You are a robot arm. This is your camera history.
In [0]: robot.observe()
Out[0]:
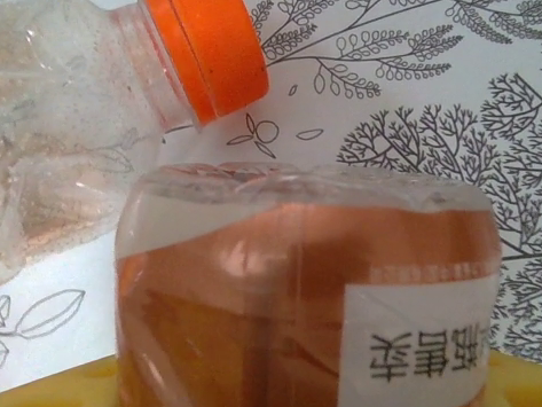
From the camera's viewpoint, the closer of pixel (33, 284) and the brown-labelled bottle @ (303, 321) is the brown-labelled bottle @ (303, 321).
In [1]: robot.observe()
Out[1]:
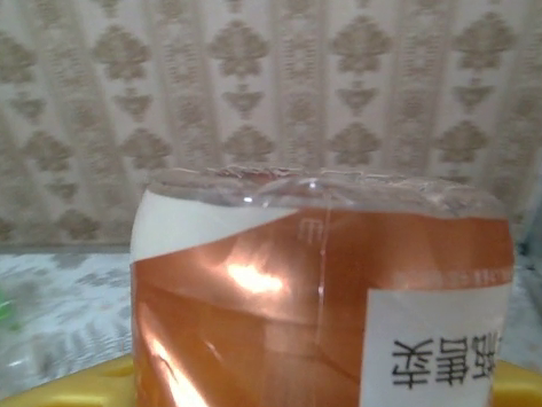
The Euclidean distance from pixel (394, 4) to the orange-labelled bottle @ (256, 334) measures 0.503m.
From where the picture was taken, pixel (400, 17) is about 0.489m away.
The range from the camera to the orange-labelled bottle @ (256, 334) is 0.056m.
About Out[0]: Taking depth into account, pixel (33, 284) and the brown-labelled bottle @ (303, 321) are 0.094m apart.
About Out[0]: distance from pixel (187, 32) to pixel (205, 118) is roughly 0.019m
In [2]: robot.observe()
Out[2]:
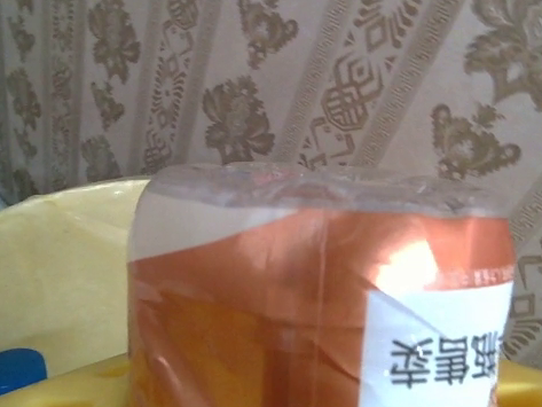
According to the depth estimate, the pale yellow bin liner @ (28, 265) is 0.211m from the camera.
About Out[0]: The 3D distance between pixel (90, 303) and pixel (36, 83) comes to 0.061m.
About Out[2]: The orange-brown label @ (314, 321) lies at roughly 0.053m from the camera.
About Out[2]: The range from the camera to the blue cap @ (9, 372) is 0.214m.
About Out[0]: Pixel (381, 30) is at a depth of 0.111m.
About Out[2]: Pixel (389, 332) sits 0.053m from the camera.
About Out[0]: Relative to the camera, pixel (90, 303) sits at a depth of 0.116m.
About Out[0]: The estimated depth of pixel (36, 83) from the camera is 0.077m.
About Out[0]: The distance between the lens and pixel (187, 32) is 0.083m.
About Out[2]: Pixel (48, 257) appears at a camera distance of 0.219m.
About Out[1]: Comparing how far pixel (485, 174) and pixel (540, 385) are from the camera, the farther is pixel (485, 174).
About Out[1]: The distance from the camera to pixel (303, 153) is 0.608m.
